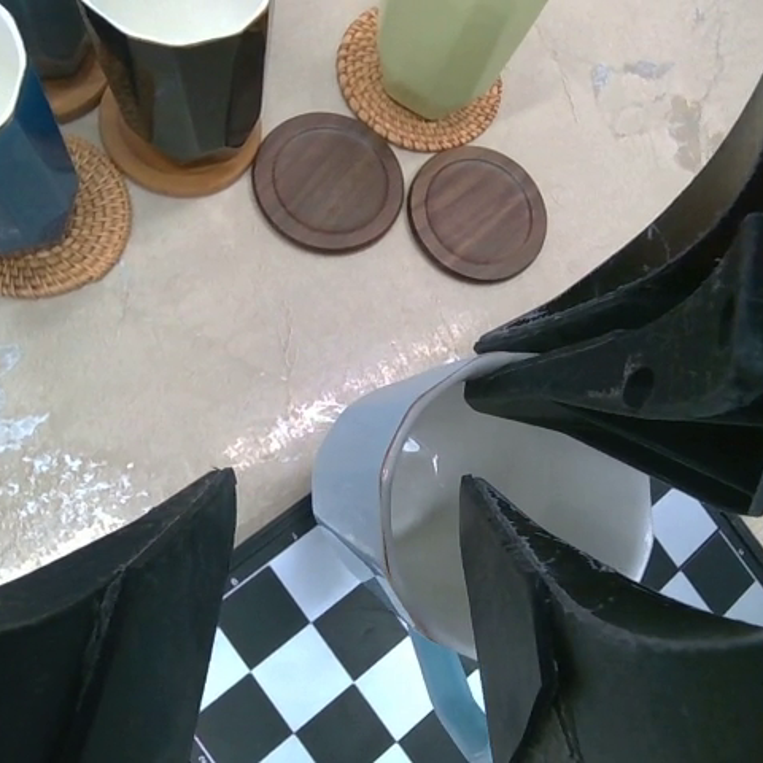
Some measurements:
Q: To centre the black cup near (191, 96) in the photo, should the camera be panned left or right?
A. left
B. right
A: A. left
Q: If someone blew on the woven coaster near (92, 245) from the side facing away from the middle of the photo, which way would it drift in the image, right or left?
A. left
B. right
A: B. right
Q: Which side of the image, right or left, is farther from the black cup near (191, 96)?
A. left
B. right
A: B. right
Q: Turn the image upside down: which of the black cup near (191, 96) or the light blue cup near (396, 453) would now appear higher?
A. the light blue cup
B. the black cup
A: A. the light blue cup
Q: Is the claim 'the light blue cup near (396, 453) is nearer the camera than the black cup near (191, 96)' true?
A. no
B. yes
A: B. yes
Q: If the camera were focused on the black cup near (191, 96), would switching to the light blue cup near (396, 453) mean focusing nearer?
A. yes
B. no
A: A. yes
